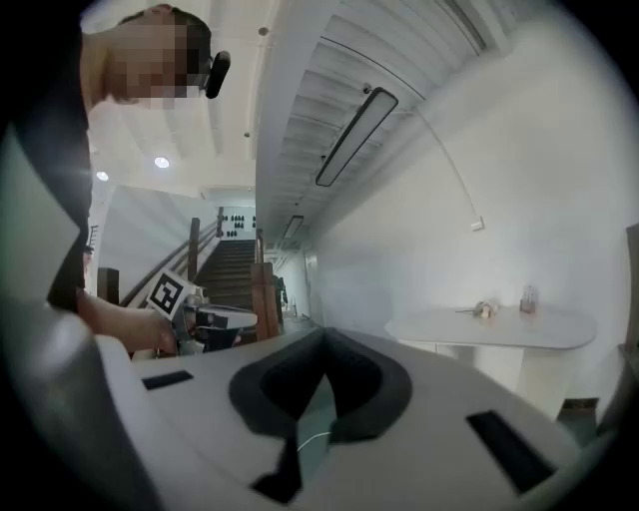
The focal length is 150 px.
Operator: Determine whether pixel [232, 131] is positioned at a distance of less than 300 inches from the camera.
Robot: yep
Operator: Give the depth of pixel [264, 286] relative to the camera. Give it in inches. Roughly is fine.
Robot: Looks like 41 inches.
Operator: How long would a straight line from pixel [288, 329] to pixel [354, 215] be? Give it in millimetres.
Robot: I'd say 3121 millimetres.
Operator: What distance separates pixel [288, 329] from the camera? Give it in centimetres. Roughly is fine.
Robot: Estimated at 349 centimetres.
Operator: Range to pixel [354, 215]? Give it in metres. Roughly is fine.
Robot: About 2.16 metres.
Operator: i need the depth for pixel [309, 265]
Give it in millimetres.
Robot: 4152 millimetres or so.
